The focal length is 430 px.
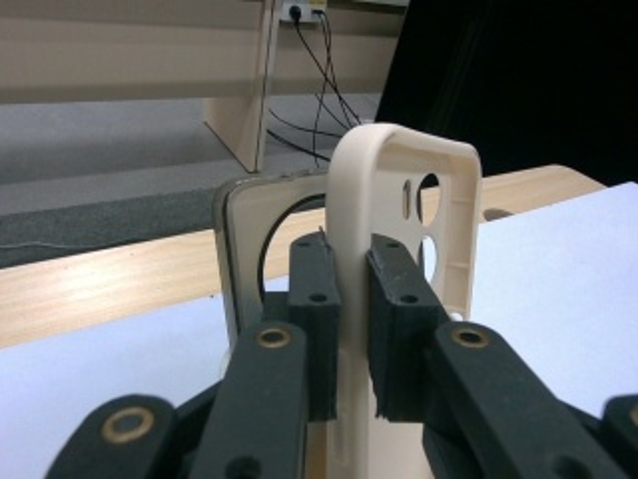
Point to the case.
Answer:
(405, 230)

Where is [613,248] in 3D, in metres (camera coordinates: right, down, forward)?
(0.298, 0.009, 0.443)

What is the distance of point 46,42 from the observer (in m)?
1.215

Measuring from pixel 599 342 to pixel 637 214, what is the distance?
0.264 m

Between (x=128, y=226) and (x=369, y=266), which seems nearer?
(x=369, y=266)

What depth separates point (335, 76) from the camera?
5.463 feet

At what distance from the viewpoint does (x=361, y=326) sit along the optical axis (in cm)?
9.8

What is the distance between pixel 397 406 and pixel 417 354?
0.43 inches

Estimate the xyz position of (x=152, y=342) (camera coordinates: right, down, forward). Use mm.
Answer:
(-101, 62, 259)

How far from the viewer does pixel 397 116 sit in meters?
1.512

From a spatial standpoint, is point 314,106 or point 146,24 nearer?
point 146,24

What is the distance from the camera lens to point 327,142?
81.56 inches

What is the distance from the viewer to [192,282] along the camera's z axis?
33.7 cm

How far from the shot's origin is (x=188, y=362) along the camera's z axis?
9.93 inches

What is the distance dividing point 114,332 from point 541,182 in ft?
1.831

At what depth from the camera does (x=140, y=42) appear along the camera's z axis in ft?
4.349

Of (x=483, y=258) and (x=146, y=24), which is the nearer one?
(x=483, y=258)

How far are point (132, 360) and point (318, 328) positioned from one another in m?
0.208
